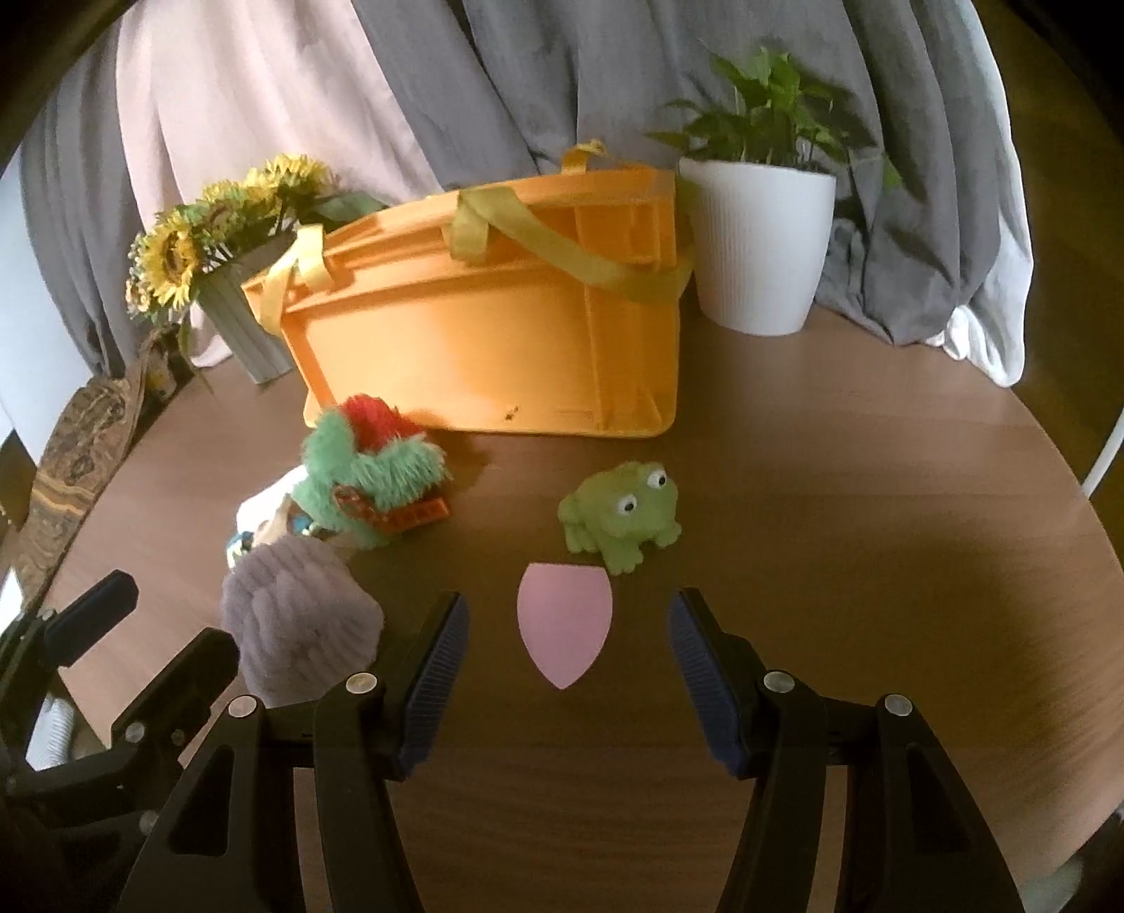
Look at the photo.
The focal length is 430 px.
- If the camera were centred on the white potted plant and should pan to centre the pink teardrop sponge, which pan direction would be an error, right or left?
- Right
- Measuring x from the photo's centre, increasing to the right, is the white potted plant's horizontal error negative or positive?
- Positive
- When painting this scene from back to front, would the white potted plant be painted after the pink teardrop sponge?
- No
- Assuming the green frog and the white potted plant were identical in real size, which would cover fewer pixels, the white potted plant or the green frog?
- The white potted plant
